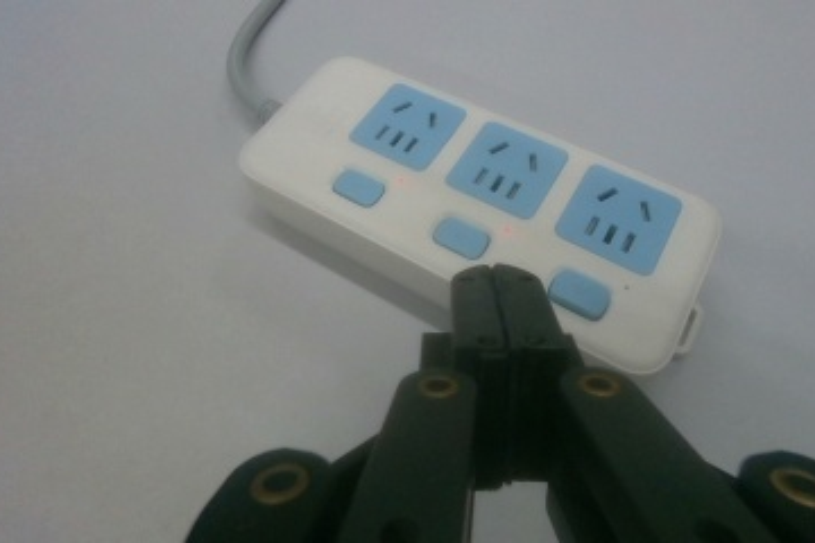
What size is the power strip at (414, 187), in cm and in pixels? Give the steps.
Actual size ≈ 16.2 cm
Edges: (264, 127), (693, 300)
Apparent size = √((693 − 264)² + (300 − 127)²) = 463 px
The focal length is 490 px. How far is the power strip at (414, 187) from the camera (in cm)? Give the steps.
Depth = focal length × actual size / apparent size = 490 × 16.2 / 463 = 17.1 cm
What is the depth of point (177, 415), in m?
0.168
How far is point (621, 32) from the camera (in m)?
0.244
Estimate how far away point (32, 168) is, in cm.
21.7
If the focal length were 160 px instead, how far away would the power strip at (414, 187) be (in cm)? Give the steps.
Depth = focal length × actual size / apparent size = 160 × 16.2 / 463 = 5.6 cm
